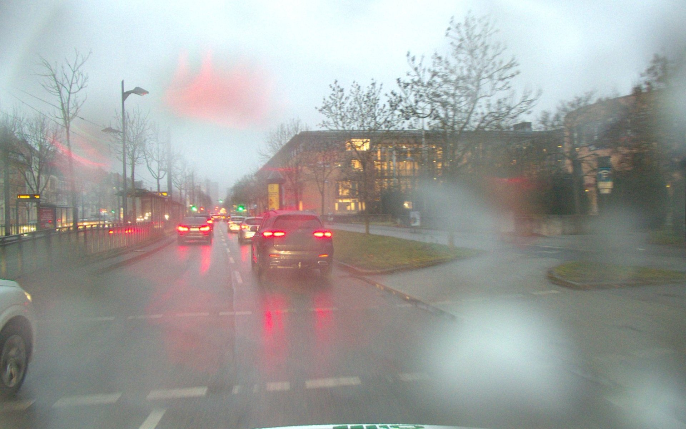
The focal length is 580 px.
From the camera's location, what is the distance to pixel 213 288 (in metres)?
12.7

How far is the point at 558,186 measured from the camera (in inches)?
1319

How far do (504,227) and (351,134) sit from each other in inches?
414

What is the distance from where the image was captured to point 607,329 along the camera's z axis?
7.61 meters

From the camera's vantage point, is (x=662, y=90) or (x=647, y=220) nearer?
(x=662, y=90)

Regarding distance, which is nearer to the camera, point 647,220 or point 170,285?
point 170,285

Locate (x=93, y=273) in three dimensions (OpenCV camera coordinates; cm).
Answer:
(-634, 148, 1433)

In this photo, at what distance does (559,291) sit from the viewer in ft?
35.0

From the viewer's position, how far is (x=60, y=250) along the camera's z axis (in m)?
14.0

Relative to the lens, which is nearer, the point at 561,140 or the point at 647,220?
the point at 647,220

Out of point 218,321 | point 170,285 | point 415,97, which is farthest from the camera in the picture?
point 415,97

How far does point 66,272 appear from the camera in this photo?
14185 millimetres

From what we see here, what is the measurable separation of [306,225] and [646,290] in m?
7.11

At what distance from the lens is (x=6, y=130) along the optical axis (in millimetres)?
37548

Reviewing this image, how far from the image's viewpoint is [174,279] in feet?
46.2

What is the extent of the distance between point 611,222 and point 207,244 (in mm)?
22556

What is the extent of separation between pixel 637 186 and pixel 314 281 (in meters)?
20.1

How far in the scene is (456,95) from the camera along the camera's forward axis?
2045 centimetres

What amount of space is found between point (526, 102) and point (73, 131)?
46.8 feet

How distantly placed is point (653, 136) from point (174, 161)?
99.1ft

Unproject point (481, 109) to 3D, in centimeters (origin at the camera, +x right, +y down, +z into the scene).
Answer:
(510, -368, 2208)

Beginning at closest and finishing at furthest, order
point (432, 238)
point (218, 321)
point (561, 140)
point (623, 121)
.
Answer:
point (218, 321) < point (432, 238) < point (623, 121) < point (561, 140)

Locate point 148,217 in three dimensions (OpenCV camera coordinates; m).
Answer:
(-10.79, 0.32, 31.16)
